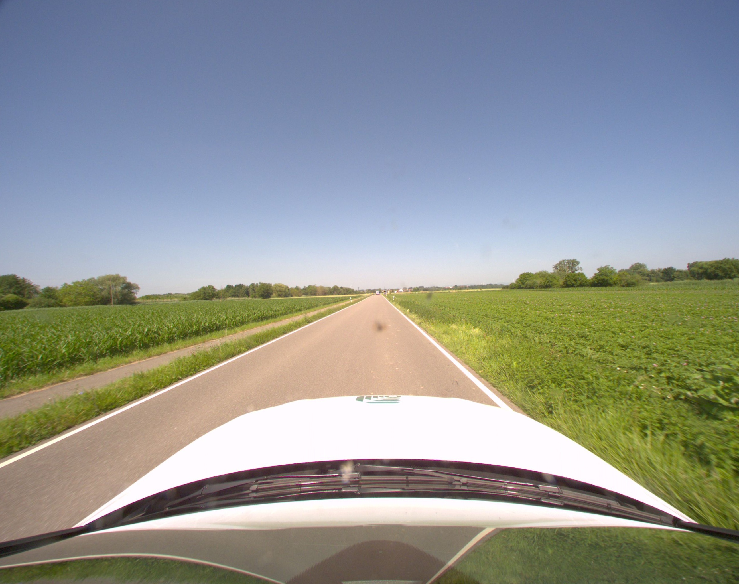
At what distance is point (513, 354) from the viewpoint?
5.36 m

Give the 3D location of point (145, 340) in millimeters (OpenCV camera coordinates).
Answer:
(-9222, 1978, 11109)

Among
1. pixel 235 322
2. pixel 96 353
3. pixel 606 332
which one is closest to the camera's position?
pixel 606 332

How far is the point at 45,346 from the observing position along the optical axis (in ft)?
33.0

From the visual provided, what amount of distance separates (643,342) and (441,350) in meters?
4.69

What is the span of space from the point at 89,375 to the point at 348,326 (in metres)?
8.54

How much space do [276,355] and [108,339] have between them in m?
7.99

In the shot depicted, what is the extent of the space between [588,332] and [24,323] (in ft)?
137

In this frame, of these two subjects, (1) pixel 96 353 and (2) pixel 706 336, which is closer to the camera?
(2) pixel 706 336

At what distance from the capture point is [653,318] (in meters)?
12.2

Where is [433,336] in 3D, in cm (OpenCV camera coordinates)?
(200, 154, 948)

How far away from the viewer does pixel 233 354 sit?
25.7ft

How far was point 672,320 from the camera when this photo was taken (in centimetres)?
1157

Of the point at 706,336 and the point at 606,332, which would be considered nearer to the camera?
the point at 706,336

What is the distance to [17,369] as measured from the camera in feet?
23.2

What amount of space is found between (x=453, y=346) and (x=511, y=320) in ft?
21.8

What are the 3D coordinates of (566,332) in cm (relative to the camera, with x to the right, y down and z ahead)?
(629, 136, 904)

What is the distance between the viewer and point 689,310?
15744mm

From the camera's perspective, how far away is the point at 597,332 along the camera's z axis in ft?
29.1

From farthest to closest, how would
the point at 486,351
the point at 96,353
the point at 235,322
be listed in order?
the point at 235,322 > the point at 96,353 > the point at 486,351

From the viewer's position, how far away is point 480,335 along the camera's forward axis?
847 centimetres

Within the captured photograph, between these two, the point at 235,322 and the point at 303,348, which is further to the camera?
the point at 235,322

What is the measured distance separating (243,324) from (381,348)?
14744 mm
